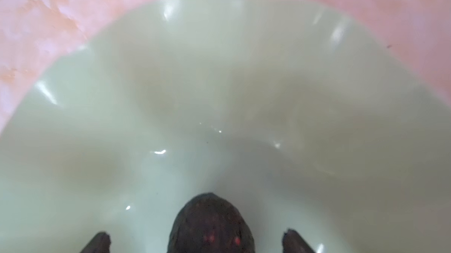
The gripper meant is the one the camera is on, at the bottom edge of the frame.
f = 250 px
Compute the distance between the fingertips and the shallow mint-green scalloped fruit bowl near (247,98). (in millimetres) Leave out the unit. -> 75
